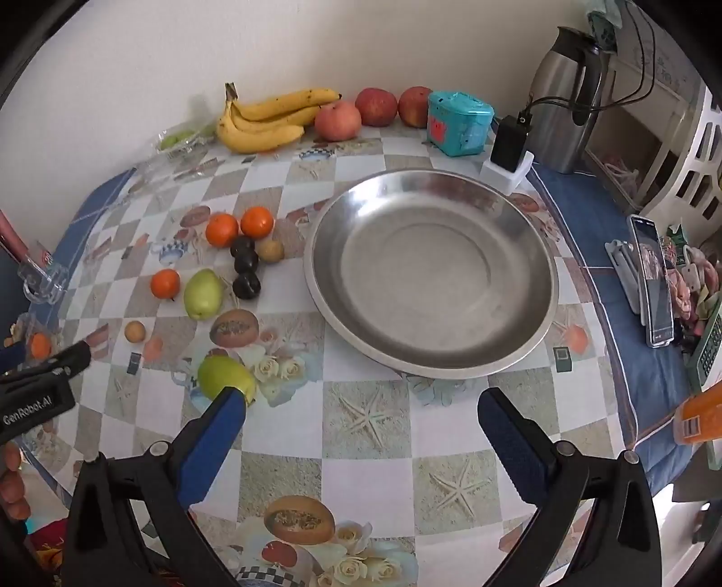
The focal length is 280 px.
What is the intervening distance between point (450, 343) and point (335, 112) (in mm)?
357

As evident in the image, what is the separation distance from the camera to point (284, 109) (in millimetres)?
370

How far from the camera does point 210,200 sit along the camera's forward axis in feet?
1.083

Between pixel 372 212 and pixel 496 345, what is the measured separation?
7.23 inches

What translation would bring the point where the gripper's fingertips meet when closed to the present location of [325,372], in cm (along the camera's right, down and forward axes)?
(-2.8, 1.3, 8.6)

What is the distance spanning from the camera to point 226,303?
25.1cm

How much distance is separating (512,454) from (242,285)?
9.35 inches

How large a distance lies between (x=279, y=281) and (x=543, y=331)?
23.9cm

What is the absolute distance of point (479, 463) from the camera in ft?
0.565

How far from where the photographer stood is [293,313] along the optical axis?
0.241 meters

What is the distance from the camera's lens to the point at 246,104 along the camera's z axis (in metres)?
0.409

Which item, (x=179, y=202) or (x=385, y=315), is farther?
(x=179, y=202)

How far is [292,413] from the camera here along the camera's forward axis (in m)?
0.201

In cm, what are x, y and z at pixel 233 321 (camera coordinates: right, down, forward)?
(-11.9, 1.1, 24.1)

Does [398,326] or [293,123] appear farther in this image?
[293,123]

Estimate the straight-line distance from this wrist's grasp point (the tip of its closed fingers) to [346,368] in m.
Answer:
0.088

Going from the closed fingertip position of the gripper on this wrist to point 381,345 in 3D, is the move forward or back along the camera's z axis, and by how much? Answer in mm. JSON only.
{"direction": "forward", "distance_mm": 75}

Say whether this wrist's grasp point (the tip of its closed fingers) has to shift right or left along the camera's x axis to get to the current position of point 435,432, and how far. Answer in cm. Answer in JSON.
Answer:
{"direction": "right", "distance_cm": 5.6}

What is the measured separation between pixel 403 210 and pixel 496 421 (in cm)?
25.6

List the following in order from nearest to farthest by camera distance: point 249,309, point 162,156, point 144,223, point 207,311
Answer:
point 207,311 → point 249,309 → point 144,223 → point 162,156

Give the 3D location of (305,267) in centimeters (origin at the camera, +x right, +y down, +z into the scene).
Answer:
(-4.5, -3.6, 22.4)

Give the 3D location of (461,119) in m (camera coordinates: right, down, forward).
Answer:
(0.136, -0.253, 0.286)

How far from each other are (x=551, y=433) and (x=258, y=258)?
32.4 centimetres

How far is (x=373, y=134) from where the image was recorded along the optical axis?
0.383 meters

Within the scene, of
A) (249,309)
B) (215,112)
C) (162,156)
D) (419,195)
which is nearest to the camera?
(249,309)

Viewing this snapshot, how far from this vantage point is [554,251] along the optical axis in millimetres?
259

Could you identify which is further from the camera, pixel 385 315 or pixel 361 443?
pixel 385 315
